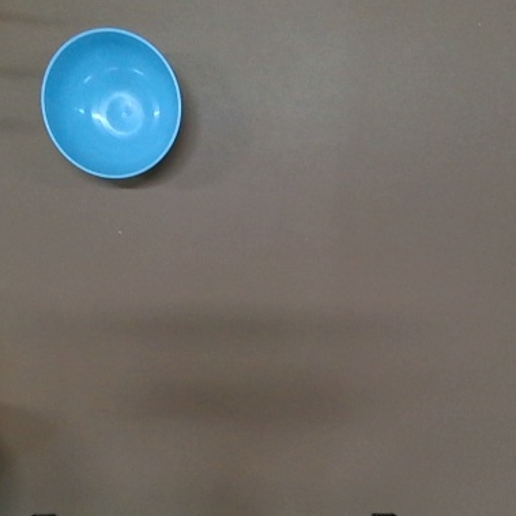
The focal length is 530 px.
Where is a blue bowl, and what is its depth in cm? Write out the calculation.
Pixel: (110, 89)
Edge pixels: (111, 29), (111, 177)
Span in pixels = 177 - 29 = 148 px
Actual span ≈ 13.4 cm
Depth = focal length * actual span / span in pixels = 530 * 13.4 / 148 = 48.0 cm
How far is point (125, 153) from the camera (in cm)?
54.1
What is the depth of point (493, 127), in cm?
54.6
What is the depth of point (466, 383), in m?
0.622
